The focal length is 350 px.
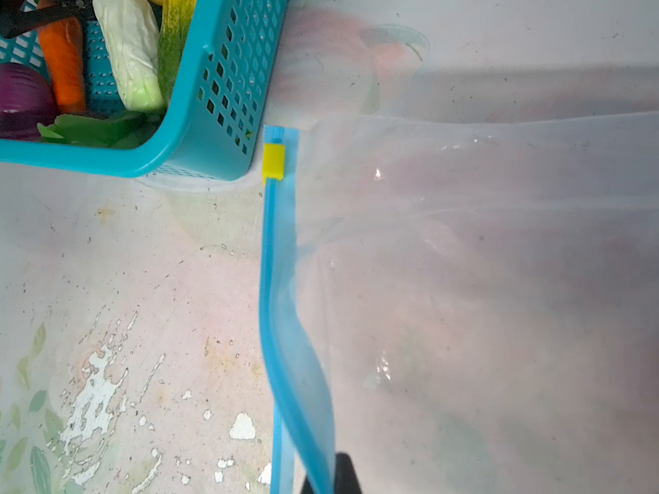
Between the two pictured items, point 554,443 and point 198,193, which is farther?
point 198,193

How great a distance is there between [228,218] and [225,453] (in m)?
0.164

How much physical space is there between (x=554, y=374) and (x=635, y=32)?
7.33 inches

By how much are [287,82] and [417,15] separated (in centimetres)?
10.4

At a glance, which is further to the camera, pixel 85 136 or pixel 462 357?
pixel 85 136

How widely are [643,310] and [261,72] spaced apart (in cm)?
27.1

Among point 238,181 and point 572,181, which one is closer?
point 572,181

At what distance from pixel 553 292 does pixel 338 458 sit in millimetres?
164

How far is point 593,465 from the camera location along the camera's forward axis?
0.173 metres

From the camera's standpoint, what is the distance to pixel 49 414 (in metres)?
0.308

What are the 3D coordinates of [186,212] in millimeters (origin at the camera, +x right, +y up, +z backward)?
(-121, 26, -296)

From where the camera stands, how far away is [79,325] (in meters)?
0.315

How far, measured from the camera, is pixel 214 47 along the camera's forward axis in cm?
17.5

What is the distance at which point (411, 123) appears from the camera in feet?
0.795

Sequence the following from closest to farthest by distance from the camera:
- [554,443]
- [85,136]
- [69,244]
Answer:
1. [554,443]
2. [85,136]
3. [69,244]

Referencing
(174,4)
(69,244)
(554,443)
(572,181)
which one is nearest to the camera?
(554,443)

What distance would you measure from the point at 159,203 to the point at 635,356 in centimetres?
34.4

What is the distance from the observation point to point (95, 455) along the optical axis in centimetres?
28.1

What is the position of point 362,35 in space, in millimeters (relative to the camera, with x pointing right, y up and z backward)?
(24, 145, -269)

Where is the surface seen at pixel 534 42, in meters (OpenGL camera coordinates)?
(0.126, 0.117, -0.226)

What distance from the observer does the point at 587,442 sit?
0.575 ft

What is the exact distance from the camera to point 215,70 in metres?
0.203

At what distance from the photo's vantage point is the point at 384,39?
10.34 inches
